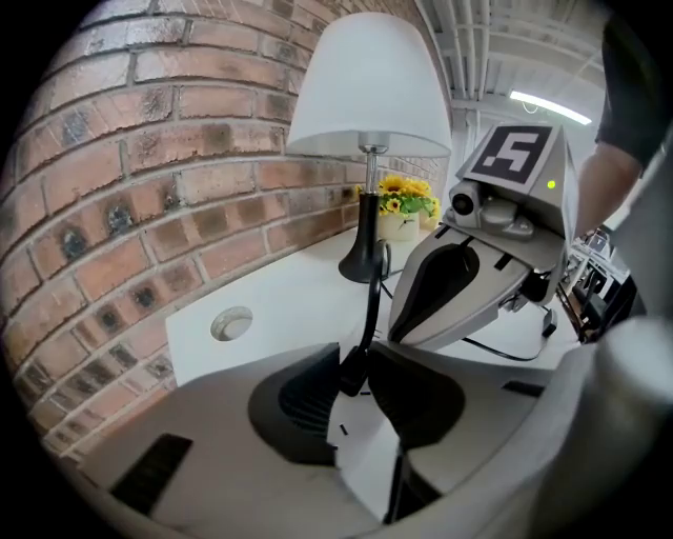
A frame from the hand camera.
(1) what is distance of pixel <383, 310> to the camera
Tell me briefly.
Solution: About 20.4 cm from the camera.
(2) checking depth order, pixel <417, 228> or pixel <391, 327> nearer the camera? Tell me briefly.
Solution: I'd say pixel <391, 327>.
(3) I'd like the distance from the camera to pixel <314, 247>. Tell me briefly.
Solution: Around 36.5 cm.
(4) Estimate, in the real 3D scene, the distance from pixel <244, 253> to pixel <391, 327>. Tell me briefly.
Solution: 26.3 cm or so.
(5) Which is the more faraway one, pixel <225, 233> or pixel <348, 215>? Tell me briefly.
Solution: Pixel <348, 215> is farther.
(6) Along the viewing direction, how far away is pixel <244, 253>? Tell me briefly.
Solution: The depth is 24.9 cm.
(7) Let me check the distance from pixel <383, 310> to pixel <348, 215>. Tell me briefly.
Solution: approx 33.9 cm
